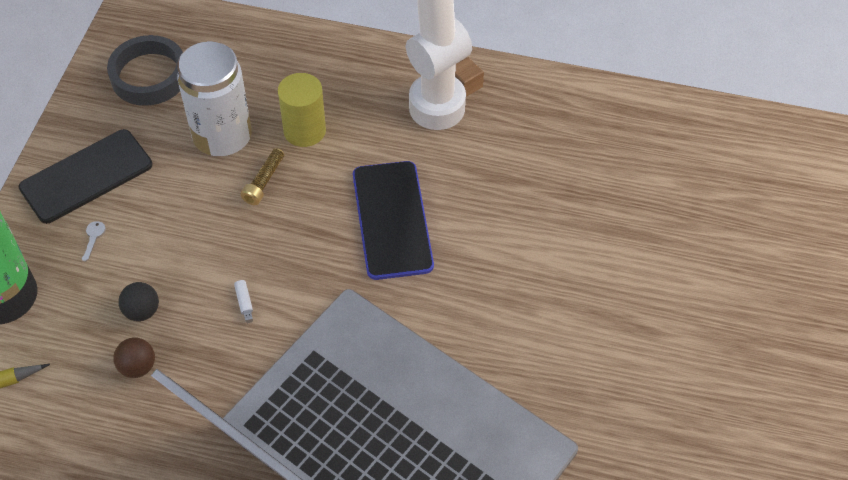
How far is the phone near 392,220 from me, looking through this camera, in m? 1.37 metres.
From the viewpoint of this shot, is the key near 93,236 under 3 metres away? Yes.
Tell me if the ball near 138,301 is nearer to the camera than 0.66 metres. No.
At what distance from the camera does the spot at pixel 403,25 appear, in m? 2.56 metres.
